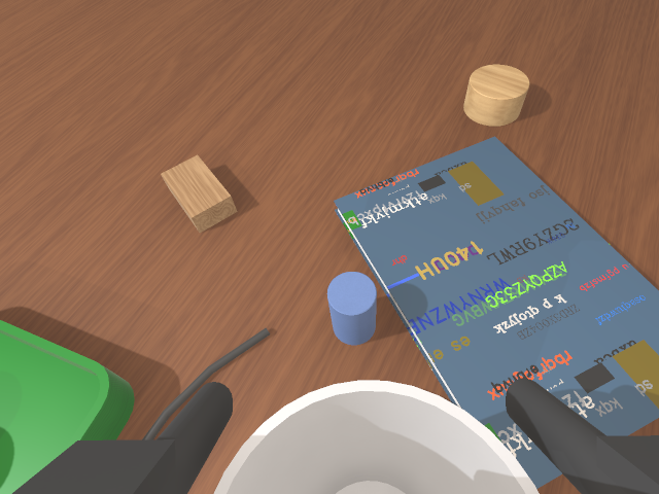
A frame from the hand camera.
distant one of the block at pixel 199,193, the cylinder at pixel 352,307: the block
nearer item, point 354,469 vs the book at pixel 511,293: point 354,469
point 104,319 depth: 0.251 metres
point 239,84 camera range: 0.375 metres
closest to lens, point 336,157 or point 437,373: point 437,373
